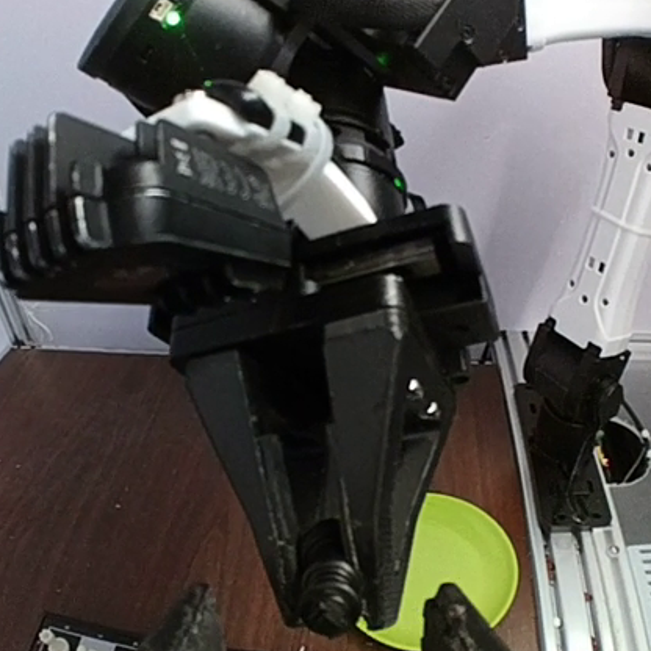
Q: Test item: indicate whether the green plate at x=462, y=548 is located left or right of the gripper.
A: Right
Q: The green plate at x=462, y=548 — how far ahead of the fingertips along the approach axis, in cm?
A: Approximately 23.9 cm
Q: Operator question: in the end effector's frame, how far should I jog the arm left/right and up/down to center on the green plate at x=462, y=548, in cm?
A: Right 11.8 cm, down 24.6 cm
